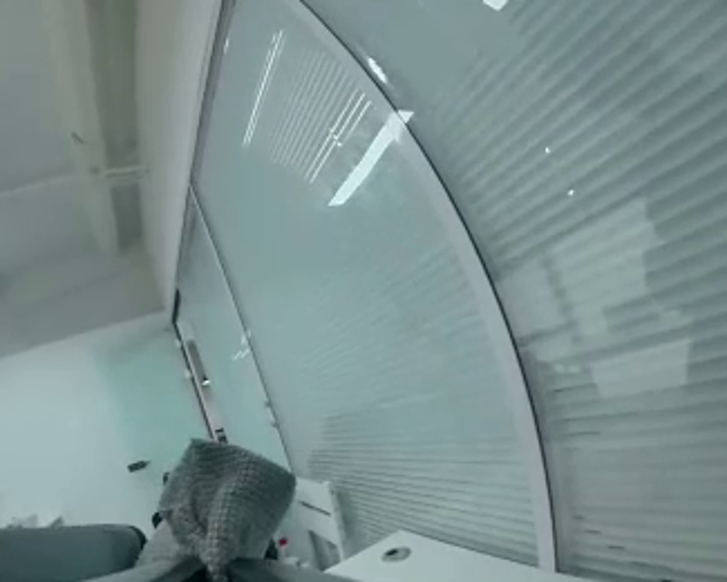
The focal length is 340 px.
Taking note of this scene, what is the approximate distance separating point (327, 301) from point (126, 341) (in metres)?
2.680

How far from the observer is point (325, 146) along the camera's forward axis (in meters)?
0.815

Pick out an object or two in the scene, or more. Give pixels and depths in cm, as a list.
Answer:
- cloth (224,489): 9.1 cm

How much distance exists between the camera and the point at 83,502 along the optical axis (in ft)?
5.864

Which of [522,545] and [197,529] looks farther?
[522,545]

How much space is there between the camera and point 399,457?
792mm

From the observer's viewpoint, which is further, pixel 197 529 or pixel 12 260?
pixel 12 260

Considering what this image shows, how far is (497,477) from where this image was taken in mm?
587

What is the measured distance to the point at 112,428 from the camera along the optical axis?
2.204 m

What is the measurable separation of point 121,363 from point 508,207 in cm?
316.0

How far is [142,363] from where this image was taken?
8.504 feet

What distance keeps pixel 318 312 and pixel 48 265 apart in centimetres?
331.3

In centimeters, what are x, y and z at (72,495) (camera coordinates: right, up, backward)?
(-237.7, -168.5, -175.6)

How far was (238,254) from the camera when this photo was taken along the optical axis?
1357mm

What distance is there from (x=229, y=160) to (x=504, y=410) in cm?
120.9

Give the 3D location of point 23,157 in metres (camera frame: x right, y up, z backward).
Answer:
(-2.204, 1.163, -1.616)

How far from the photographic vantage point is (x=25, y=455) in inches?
65.18

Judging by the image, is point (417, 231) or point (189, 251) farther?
point (189, 251)
